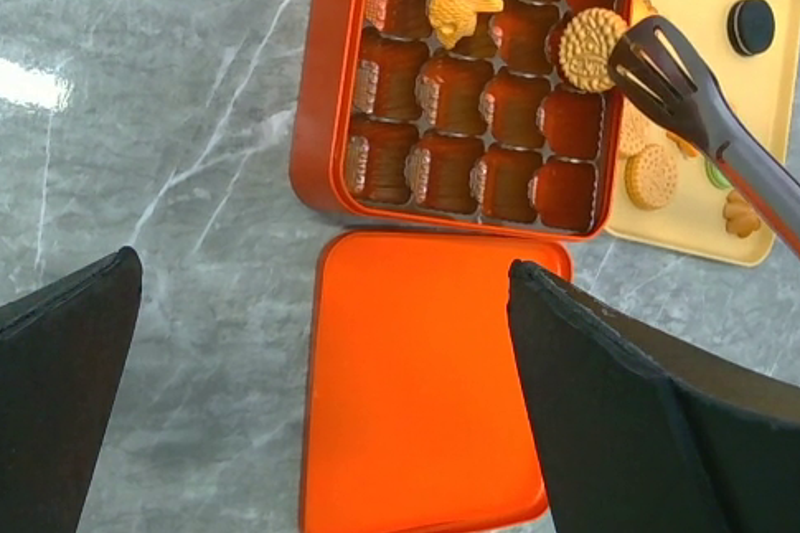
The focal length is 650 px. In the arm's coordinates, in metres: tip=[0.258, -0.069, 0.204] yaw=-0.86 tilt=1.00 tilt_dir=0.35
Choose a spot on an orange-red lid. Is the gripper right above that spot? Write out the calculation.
Orange-red lid: pixel (421, 452)
Where the gripper would land: (152, 237)
Offset right in the picture ≈ 0.162 m
Offset up in the picture ≈ -0.133 m
Picture right, in the arm's axes = (cos(yaw), sin(yaw)) = (cos(-0.86), sin(-0.86)) = (0.652, -0.758)
Picture up, in the arm's axes = (-sin(yaw), cos(yaw)) = (0.758, 0.652)
Move = offset right × picture right + offset up × picture up = 0.162 × (0.652, -0.758) + (-0.133) × (0.758, 0.652) = (0.005, -0.210) m
Target = tip + move = (0.258, -0.069) + (0.005, -0.210) = (0.263, -0.279) m
Distance to move = √(0.005² + (-0.210)²) = 0.210 m
Lined up (within 0.02 m)? 0.210 ≥ 0.02, so no
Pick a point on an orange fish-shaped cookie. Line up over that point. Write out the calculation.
Orange fish-shaped cookie: pixel (457, 0)
Where the gripper would land: (152, 237)
Offset right in the picture ≈ 0.147 m
Offset up in the picture ≈ 0.127 m
Picture right, in the arm's axes = (cos(yaw), sin(yaw)) = (cos(-0.86), sin(-0.86)) = (0.652, -0.758)
Picture up, in the arm's axes = (-sin(yaw), cos(yaw)) = (0.758, 0.652)
Move = offset right × picture right + offset up × picture up = 0.147 × (0.652, -0.758) + 0.127 × (0.758, 0.652) = (0.192, -0.029) m
Target = tip + move = (0.258, -0.069) + (0.192, -0.029) = (0.450, -0.098) m
Distance to move = √(0.192² + (-0.029)²) = 0.194 m
Lined up to begin with (within 0.02 m)? 0.194 ≥ 0.02, so no
